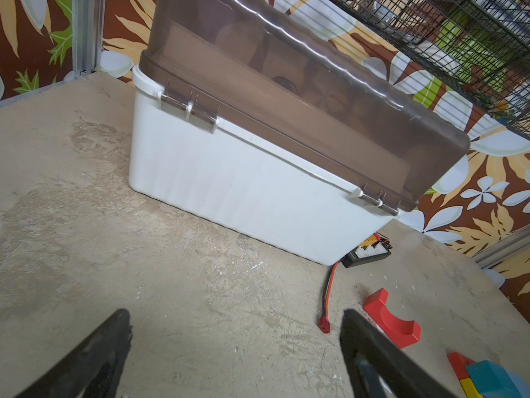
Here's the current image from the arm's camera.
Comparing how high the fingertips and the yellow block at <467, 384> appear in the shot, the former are higher.
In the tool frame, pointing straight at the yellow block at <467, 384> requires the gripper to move down.
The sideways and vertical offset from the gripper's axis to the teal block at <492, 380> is 325 mm right and 230 mm down.
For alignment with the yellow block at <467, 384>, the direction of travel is right.
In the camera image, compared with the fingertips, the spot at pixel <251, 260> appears higher.
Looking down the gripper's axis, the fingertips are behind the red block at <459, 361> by 118 mm.
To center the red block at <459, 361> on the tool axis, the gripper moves 321 mm right and 249 mm down.
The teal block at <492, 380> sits 278 mm from the camera.
